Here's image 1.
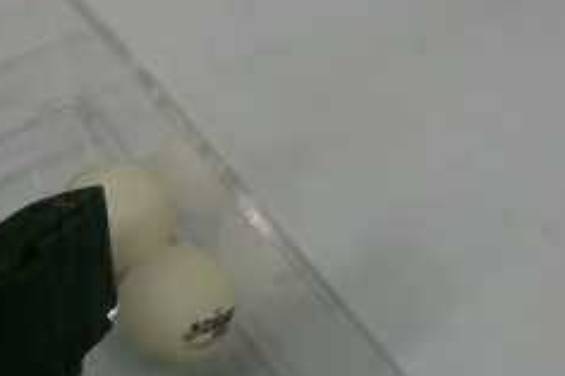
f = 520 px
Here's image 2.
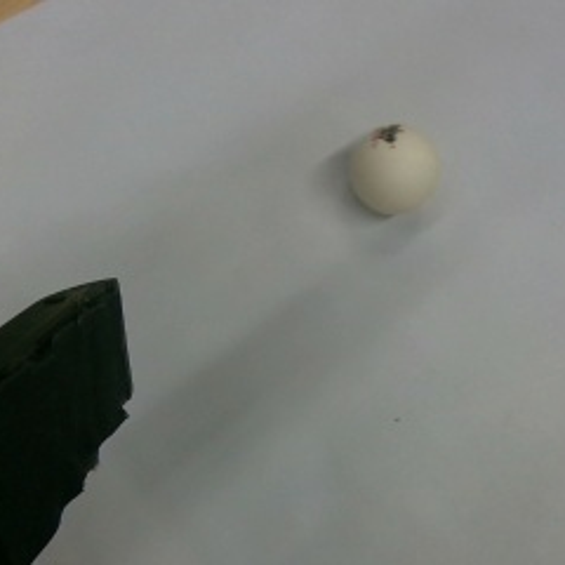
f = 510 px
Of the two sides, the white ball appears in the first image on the left.
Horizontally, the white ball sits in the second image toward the right.
